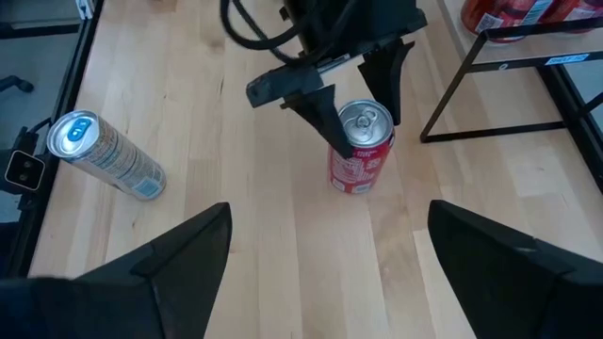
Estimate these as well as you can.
what depth is the red can at (357, 155) at
(Unit: meters) 0.305 m
Is the spot at pixel (177, 266) further away from the camera than the silver-blue can at (105, 155)? (Y/N) N
How far off is the spot at pixel (307, 190) from whoever took this picture (meters)? 0.397 m
The spot at pixel (195, 226) — depth (meters)? 0.084 m
How far away from the viewer does the spot at pixel (594, 189) sit (meters)? 0.380 m
For this image, determine the depth of the spot at pixel (169, 111). (Unit: meters) 0.459 m
